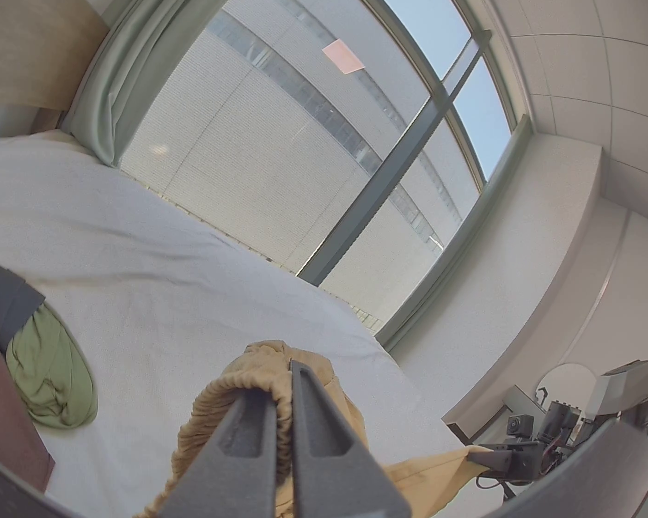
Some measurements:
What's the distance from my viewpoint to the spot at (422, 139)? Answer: About 143.7cm from the camera.
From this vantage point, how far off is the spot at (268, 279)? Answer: That's 102.7cm.
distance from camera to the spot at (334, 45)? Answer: Somewhere near 102.8cm.
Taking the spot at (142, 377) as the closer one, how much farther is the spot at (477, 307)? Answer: That's about 152.4cm.
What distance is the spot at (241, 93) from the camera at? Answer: Roughly 94.9cm.
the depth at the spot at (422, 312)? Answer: The depth is 200.7cm.
